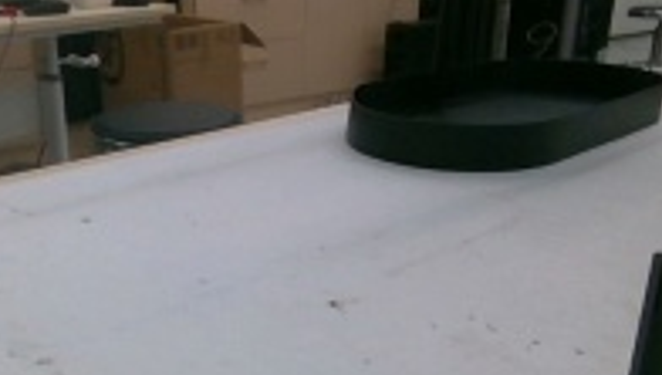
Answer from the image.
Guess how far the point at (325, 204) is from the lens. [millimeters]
Around 409 mm
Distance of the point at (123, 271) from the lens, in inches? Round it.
Around 12 in
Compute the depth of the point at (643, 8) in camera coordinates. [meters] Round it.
Around 4.22 m
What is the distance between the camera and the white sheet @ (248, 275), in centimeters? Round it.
Around 32 cm
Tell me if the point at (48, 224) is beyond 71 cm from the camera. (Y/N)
N
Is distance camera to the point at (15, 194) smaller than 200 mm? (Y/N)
N
